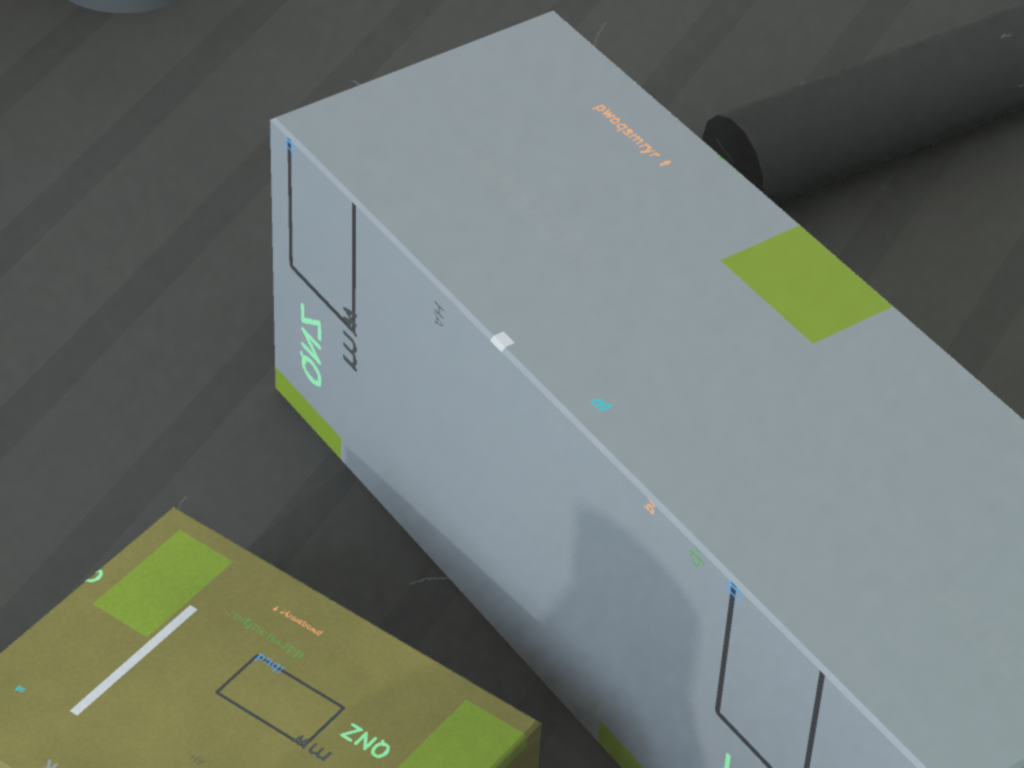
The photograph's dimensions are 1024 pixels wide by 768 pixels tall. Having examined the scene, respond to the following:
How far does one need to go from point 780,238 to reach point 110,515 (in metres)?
0.15

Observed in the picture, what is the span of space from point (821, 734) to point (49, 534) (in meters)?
0.19

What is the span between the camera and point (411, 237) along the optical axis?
1.905 feet

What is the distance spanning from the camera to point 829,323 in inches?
22.33

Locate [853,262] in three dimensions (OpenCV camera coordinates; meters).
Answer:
(0.080, -0.028, 0.698)

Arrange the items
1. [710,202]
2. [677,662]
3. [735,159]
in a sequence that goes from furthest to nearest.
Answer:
[735,159]
[710,202]
[677,662]

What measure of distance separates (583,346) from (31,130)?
21.4 cm

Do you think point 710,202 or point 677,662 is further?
point 710,202

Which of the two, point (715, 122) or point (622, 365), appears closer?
point (622, 365)

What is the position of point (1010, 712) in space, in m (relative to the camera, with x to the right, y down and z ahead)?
(0.083, 0.055, 0.498)

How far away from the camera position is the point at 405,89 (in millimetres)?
615

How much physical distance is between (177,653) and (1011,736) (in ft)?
0.53

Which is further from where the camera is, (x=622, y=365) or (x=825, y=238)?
(x=825, y=238)

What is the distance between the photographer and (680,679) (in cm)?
54.8

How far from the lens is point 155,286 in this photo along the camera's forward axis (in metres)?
0.68

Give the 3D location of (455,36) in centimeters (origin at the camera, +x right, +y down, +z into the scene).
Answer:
(-1.4, -8.8, 75.6)

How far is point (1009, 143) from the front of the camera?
2.404 feet

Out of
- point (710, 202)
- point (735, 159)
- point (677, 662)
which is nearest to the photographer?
point (677, 662)

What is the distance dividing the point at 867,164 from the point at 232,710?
236 mm

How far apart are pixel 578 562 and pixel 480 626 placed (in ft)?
0.17

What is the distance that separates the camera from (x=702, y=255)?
580mm

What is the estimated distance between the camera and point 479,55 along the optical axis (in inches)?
24.57

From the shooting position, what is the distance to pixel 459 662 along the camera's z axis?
603 millimetres
